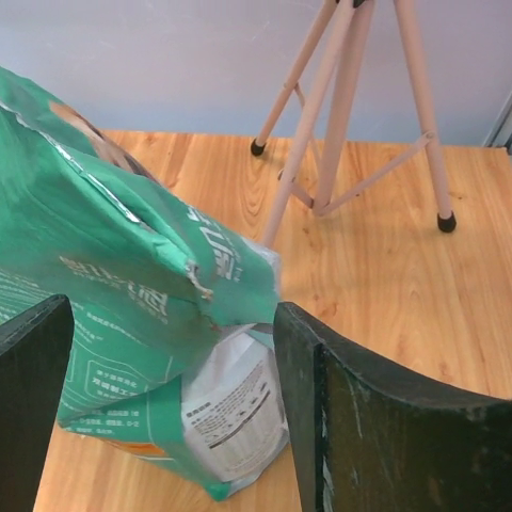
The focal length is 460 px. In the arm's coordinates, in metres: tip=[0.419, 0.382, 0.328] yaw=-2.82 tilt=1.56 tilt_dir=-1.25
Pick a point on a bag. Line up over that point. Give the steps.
Bag: pixel (85, 234)
Going straight down, the gripper lands at: (193, 500)
Gap right in the picture ≈ -0.033 m
Gap up in the picture ≈ 0.033 m
Picture right, in the arm's axes = (cos(yaw), sin(yaw)) = (cos(-2.82), sin(-2.82)) = (-0.949, -0.316)
Picture up, in the arm's axes = (-sin(yaw), cos(yaw)) = (0.316, -0.949)
Move = gap right × picture right + gap up × picture up = -0.033 × (-0.949, -0.316) + 0.033 × (0.316, -0.949) = (0.042, -0.021) m
Goal = tip + move = (0.419, 0.382) + (0.042, -0.021) = (0.461, 0.361) m
Length of the move = √(0.042² + (-0.021)²) = 0.047 m
Lined up before the move (within 0.02 m)? 0.047 ≥ 0.02, so no
